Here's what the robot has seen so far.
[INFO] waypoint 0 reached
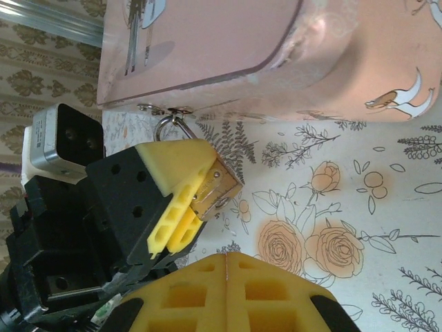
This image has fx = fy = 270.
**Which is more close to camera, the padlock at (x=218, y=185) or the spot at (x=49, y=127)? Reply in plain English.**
Of the padlock at (x=218, y=185) and the spot at (x=49, y=127), the shallower in depth is the padlock at (x=218, y=185).

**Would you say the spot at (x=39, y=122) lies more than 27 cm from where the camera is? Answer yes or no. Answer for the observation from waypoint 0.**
no

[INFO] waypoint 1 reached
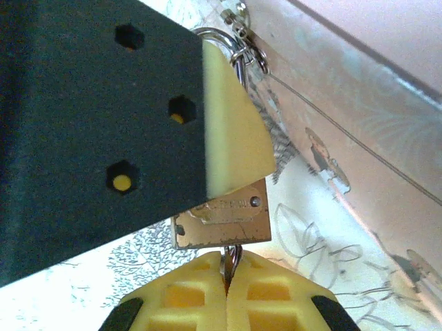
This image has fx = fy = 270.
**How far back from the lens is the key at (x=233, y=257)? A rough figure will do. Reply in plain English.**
The distance from the camera to the key at (x=233, y=257) comes out to 9 cm.

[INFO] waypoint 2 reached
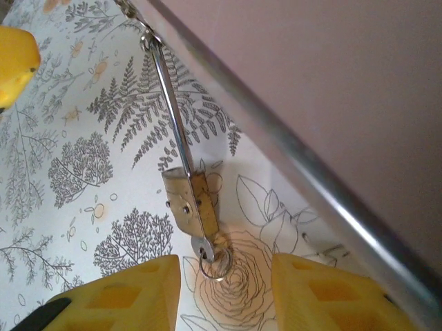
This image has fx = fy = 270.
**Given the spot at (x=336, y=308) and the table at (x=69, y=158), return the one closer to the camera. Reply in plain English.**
Out of the spot at (x=336, y=308) and the table at (x=69, y=158), closest to the camera is the spot at (x=336, y=308).

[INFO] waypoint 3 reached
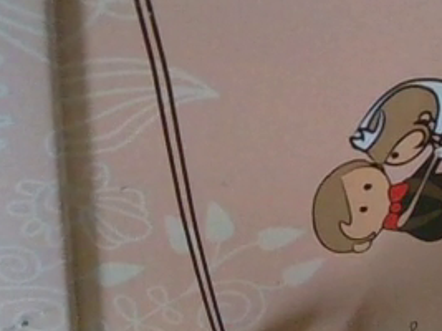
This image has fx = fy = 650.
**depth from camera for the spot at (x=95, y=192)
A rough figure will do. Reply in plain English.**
The range from the camera to the spot at (x=95, y=192) is 8 cm.

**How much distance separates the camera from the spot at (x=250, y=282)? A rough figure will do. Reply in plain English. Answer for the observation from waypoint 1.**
The z-distance from the camera to the spot at (x=250, y=282) is 7 cm.

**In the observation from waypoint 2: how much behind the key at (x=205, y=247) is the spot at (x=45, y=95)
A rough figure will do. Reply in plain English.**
The front-to-back separation from the key at (x=205, y=247) back to the spot at (x=45, y=95) is 14 cm.

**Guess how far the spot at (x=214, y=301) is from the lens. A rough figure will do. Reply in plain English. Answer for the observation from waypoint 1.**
The spot at (x=214, y=301) is at a depth of 6 cm.

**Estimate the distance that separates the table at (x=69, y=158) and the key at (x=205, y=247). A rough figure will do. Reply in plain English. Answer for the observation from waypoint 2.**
A string stretched from the table at (x=69, y=158) to the key at (x=205, y=247) would measure 14 cm.

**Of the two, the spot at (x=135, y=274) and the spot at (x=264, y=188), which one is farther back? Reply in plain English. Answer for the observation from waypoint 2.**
Measured from the camera, the farther of the spot at (x=135, y=274) and the spot at (x=264, y=188) is the spot at (x=264, y=188).

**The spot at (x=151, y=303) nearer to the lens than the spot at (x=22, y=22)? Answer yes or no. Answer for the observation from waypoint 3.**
no

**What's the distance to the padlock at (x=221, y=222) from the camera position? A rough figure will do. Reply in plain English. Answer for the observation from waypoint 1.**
From the look of it, the padlock at (x=221, y=222) is 8 cm from the camera.

